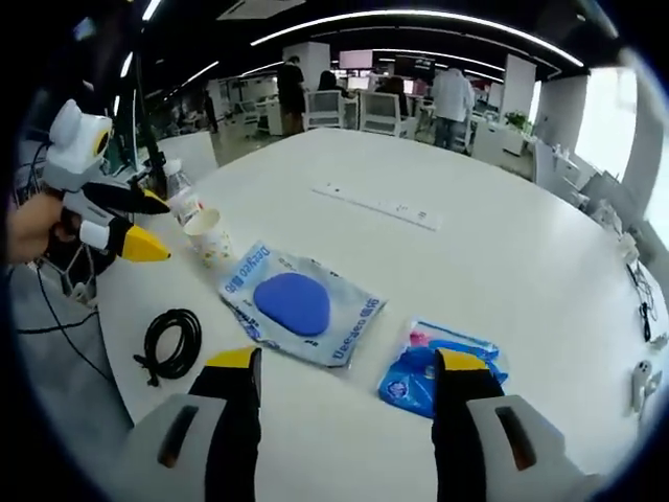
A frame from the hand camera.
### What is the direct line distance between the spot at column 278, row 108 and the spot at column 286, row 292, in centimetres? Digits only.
426.5

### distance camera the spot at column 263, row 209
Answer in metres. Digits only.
0.447

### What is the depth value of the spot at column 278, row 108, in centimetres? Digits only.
331.5

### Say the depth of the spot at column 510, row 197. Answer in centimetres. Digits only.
50.5

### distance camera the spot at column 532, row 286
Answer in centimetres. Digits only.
27.8

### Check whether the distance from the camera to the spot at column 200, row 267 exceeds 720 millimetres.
Nope.

